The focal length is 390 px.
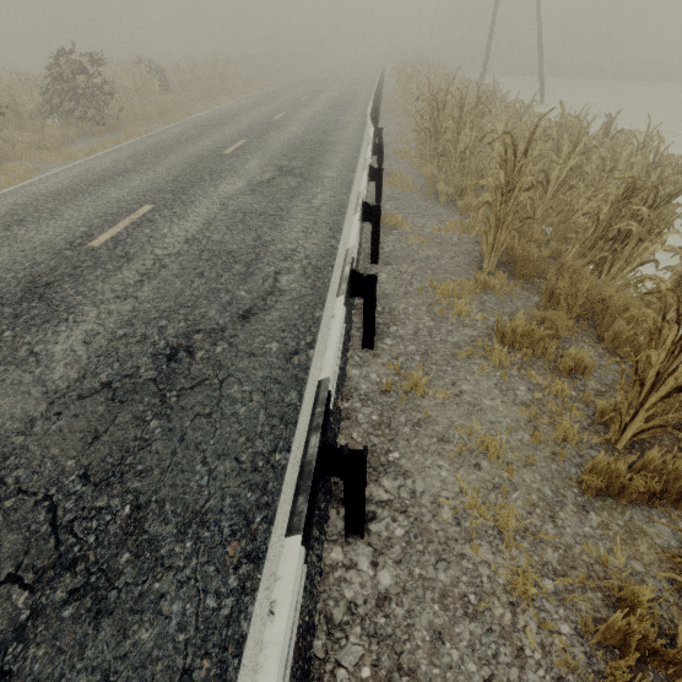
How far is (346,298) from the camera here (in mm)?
3512

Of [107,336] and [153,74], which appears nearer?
[107,336]

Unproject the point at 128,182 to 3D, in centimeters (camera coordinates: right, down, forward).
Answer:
(-448, -339, 839)

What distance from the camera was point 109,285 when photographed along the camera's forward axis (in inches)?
194

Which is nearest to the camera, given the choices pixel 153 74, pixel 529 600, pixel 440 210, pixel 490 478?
pixel 529 600

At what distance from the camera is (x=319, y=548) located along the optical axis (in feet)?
8.60

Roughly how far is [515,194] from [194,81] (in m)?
25.3

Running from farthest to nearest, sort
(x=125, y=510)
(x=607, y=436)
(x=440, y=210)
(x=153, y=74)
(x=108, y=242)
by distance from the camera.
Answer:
1. (x=153, y=74)
2. (x=440, y=210)
3. (x=108, y=242)
4. (x=607, y=436)
5. (x=125, y=510)

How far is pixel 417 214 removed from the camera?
7581mm

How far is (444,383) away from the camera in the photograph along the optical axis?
3.89m

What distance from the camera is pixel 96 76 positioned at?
13603 millimetres

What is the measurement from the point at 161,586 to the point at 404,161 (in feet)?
36.4

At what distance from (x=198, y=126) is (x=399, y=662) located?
15.8 m

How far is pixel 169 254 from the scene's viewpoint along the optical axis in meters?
5.62

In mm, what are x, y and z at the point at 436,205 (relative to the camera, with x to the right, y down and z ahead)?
(1995, -2832, 7970)

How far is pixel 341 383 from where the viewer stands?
3.82 metres

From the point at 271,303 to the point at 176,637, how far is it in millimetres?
3227

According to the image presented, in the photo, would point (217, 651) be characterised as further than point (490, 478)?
No

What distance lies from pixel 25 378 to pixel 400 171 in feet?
29.9

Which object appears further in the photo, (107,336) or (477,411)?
(107,336)

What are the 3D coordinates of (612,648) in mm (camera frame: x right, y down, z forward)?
(1534, 1722, 2213)
